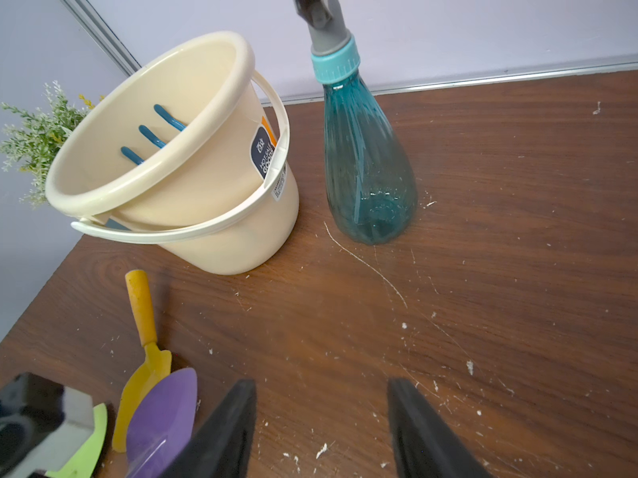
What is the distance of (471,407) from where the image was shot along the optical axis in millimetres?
211

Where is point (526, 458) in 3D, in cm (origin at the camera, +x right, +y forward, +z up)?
(14.1, 18.8, -14.1)

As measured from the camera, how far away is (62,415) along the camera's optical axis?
5.78 inches

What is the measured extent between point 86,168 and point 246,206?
188mm

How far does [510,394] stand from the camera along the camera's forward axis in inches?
8.19

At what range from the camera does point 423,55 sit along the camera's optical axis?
0.393m

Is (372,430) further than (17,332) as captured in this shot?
No

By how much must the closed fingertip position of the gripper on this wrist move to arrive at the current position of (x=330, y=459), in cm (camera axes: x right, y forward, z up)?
(1.2, 12.5, -11.9)

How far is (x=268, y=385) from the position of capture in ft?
0.874

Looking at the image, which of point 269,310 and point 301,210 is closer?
point 269,310

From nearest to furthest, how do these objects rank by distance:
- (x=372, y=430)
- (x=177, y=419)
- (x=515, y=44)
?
(x=372, y=430) → (x=177, y=419) → (x=515, y=44)

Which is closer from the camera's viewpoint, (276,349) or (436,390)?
(436,390)

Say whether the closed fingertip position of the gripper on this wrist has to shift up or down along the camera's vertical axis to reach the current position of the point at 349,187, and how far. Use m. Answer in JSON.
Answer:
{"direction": "up", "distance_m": 0.096}

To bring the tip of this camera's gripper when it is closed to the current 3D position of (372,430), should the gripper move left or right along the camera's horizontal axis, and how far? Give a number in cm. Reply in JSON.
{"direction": "right", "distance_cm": 4.7}

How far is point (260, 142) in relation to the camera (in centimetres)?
24.7

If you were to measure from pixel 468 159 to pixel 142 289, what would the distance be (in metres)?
0.447

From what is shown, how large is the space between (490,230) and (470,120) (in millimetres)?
166

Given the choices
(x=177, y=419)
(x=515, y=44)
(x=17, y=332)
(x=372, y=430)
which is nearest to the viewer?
(x=372, y=430)

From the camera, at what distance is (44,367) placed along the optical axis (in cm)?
38.2

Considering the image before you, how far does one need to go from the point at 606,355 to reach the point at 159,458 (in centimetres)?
38.2

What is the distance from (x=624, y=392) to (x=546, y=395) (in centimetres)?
4.5

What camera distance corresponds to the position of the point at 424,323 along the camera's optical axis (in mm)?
252

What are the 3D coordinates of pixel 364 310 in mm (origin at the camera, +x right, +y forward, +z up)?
(46, 276, -68)

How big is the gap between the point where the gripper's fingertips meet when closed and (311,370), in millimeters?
181

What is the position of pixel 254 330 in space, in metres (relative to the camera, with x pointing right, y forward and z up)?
(-0.074, 0.304, -0.098)

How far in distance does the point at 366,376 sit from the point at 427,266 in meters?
0.118

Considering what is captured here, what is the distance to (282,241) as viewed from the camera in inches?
13.29
